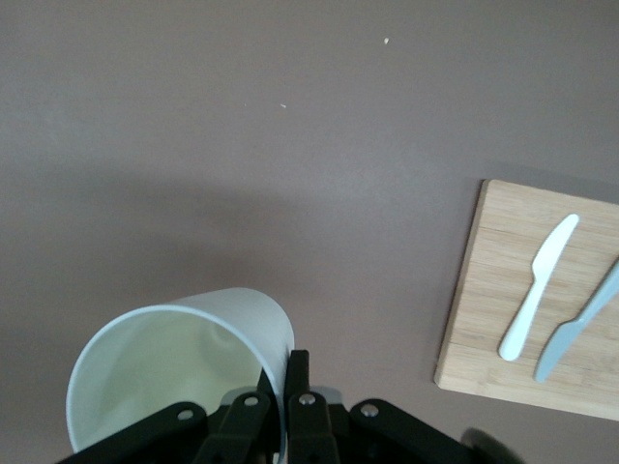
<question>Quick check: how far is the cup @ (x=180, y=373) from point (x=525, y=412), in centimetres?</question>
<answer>42.4</answer>
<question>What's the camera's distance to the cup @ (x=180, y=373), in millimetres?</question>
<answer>188</answer>
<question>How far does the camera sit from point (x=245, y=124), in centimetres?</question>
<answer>39.2</answer>
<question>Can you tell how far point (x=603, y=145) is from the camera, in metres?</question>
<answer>0.403</answer>
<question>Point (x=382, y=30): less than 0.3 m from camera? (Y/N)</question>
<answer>N</answer>
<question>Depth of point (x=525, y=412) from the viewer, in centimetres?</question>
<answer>43.3</answer>
